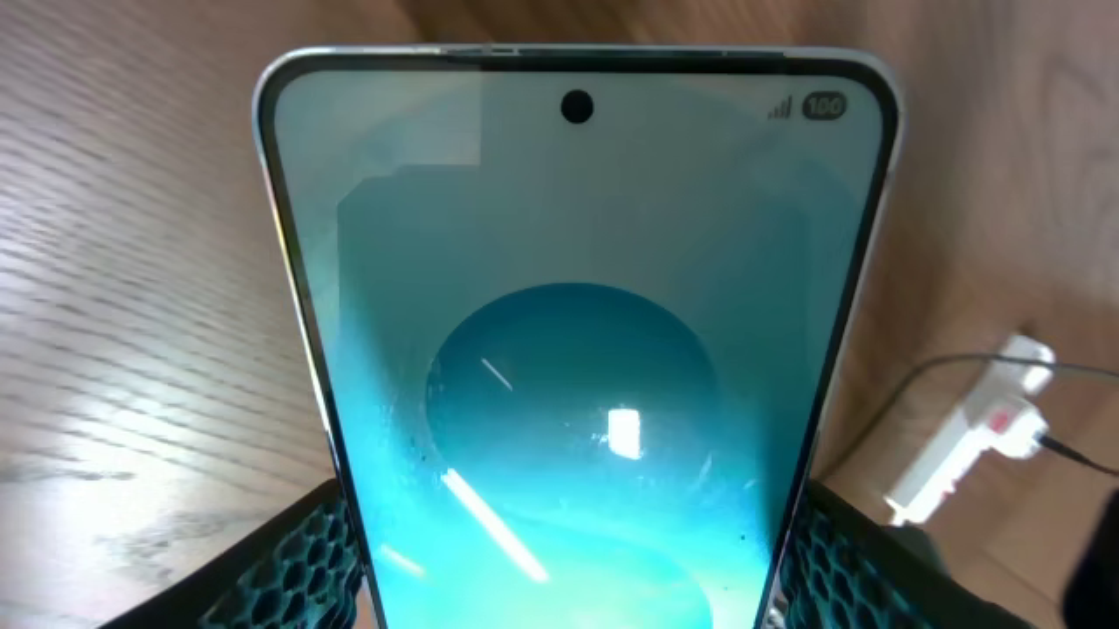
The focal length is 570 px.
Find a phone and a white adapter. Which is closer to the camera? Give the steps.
Phone: pixel (577, 215), depth ≈ 6.6 cm
White adapter: pixel (997, 420), depth ≈ 50.8 cm
Comparison: 6.6 < 50.8
Answer: phone
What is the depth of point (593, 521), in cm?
8.9
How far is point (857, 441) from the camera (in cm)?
48.1
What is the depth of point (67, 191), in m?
0.160
